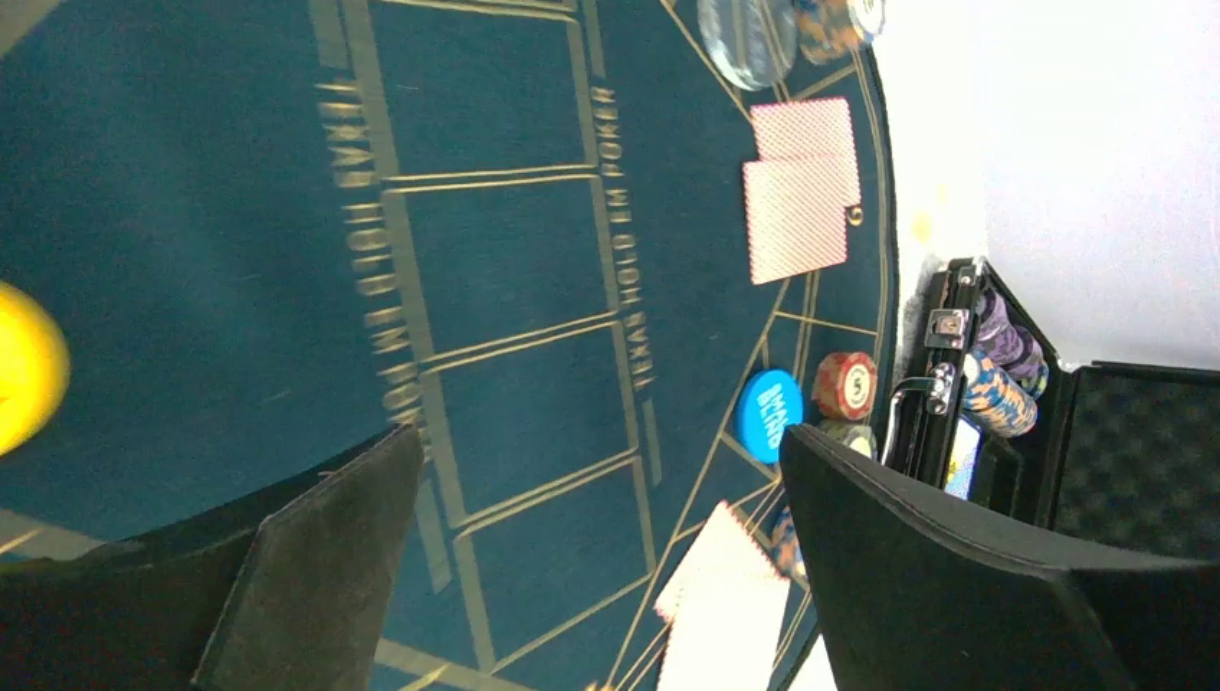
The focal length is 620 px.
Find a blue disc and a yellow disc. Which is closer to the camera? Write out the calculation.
Blue disc: at (768, 403), depth ≈ 33.3 cm
Yellow disc: at (32, 337), depth ≈ 15.2 cm
Depths: 15.2 < 33.3
Closer to the camera: yellow disc
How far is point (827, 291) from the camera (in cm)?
37.1
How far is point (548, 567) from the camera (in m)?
0.26
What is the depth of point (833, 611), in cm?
11.4
